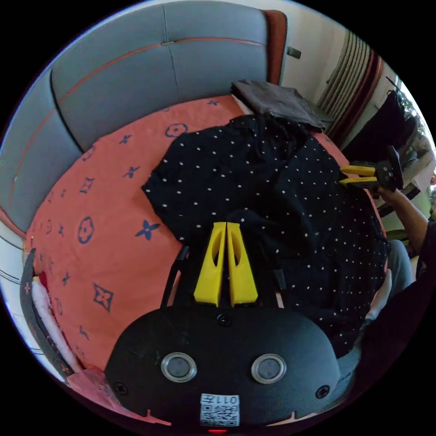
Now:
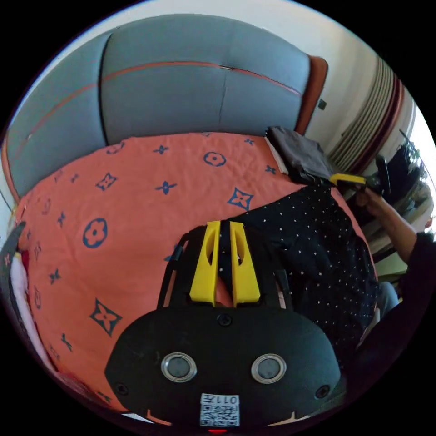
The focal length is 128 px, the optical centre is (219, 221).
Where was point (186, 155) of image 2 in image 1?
[148, 136]
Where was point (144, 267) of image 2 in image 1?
[123, 246]
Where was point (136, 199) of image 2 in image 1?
[109, 190]
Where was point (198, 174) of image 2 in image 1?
[160, 150]
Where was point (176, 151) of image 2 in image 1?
[139, 136]
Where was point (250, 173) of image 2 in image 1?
hidden
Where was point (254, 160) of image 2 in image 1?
[218, 119]
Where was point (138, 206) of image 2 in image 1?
[112, 196]
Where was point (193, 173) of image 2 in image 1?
[155, 150]
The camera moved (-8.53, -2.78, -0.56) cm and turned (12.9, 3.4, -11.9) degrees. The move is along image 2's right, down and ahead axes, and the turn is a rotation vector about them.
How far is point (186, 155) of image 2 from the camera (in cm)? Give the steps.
Same point in image 1: (148, 136)
Lens distortion: too large to triangulate
Depth ≈ 35.3 cm
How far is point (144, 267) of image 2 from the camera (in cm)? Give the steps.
Same point in image 1: (123, 246)
Lens distortion: too large to triangulate
Depth ≈ 19.1 cm
